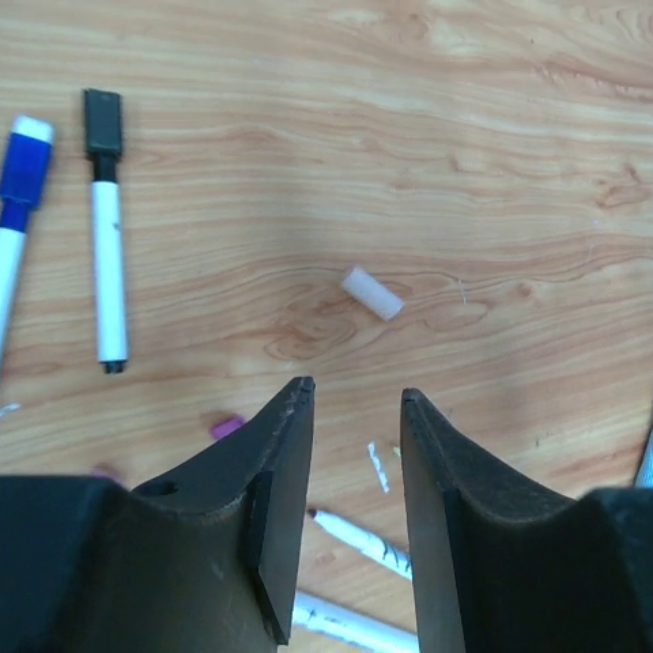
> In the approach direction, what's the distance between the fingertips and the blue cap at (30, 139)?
3.3 in or so.
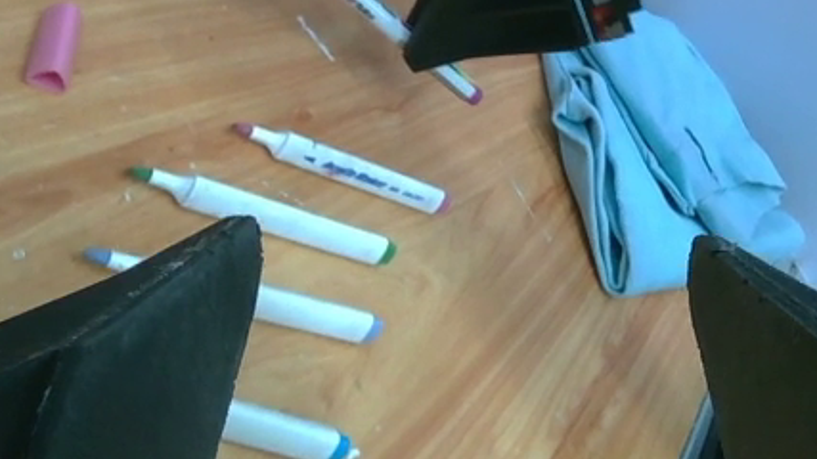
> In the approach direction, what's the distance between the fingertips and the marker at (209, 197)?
2.8 in or so.
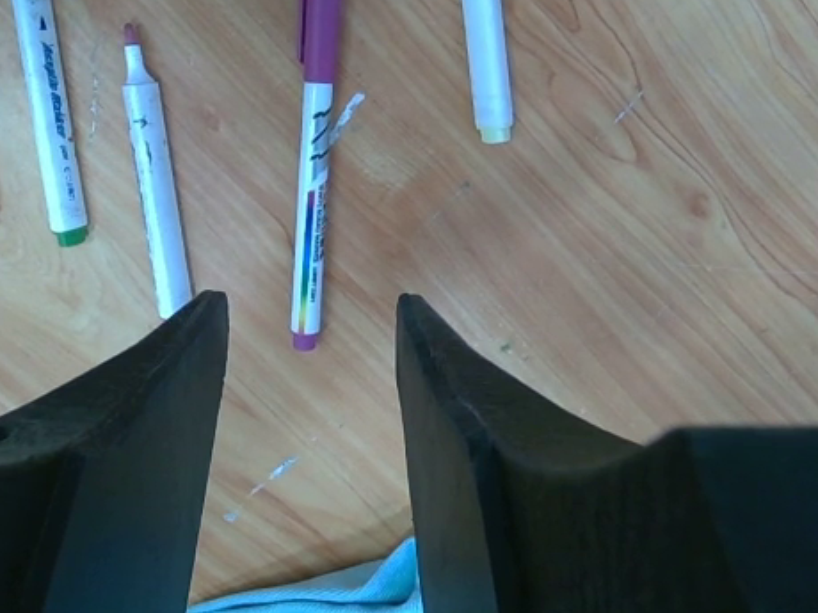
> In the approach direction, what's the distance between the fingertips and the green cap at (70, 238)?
3.0 in or so.
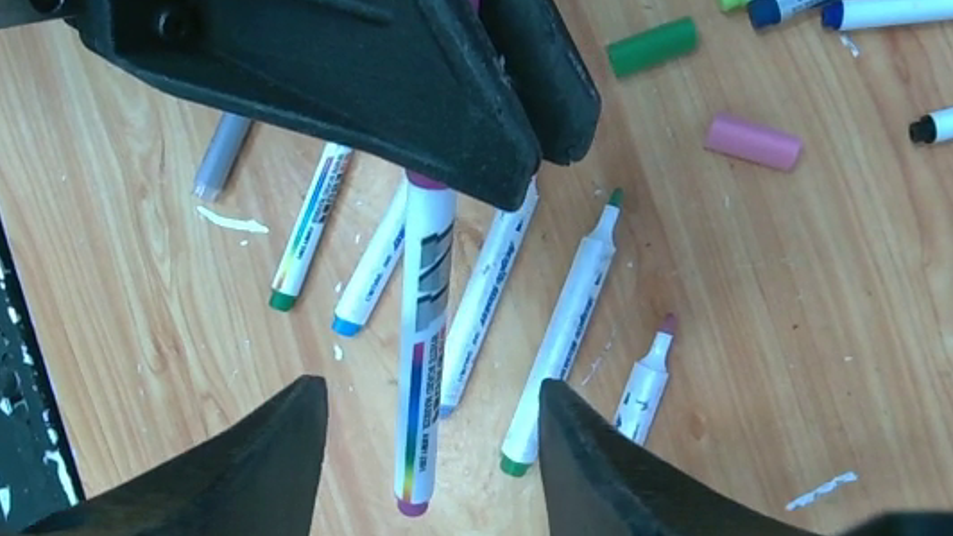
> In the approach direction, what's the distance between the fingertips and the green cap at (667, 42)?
5.8 in or so.
